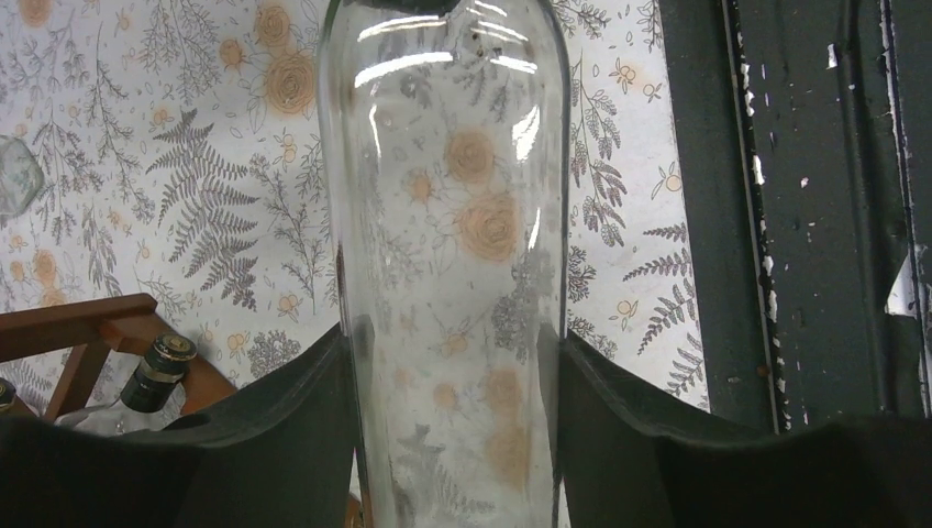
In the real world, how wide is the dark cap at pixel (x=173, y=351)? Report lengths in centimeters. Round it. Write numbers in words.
Three centimetres.
